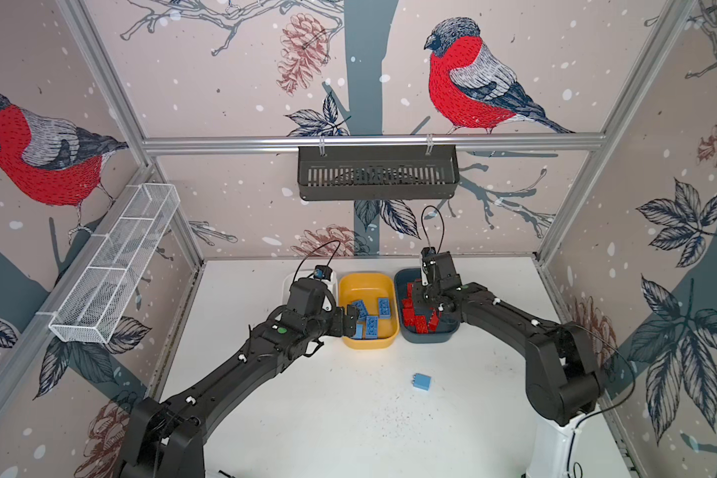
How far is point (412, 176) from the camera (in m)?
1.079
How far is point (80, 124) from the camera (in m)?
0.754
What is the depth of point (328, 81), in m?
0.870
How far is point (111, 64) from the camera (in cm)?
80.7
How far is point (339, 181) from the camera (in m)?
1.077
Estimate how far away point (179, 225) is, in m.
1.132
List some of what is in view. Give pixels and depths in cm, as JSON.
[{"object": "white wire mesh basket", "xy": [89, 313], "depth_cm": 70.7}, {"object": "black wire shelf basket", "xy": [350, 173], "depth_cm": 108.1}]
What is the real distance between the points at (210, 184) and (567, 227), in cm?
110.1
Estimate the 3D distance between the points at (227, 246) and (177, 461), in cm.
91.6
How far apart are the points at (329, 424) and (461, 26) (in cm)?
94.9
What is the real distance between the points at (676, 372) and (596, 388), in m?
0.375
